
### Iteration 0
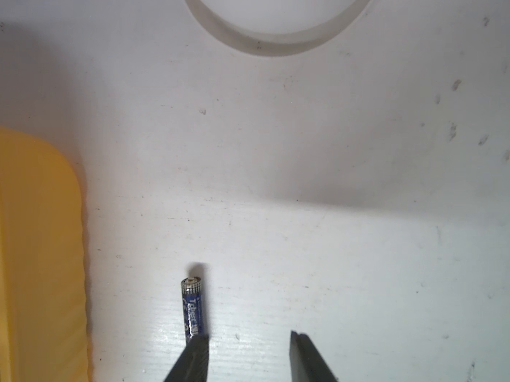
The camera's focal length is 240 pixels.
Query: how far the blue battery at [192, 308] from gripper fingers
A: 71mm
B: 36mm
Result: A

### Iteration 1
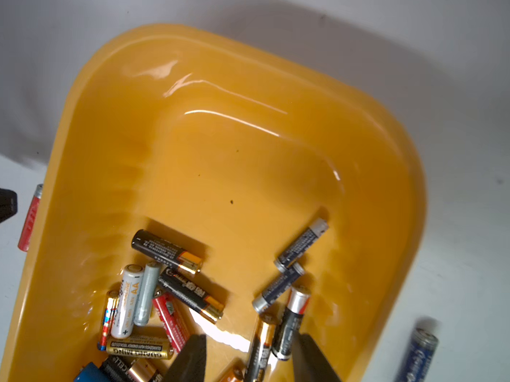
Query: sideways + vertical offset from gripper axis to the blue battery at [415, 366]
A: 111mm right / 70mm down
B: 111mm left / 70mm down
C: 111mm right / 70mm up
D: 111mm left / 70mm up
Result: A
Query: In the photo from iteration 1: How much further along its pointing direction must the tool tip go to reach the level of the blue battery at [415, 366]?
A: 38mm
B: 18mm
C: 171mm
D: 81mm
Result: A
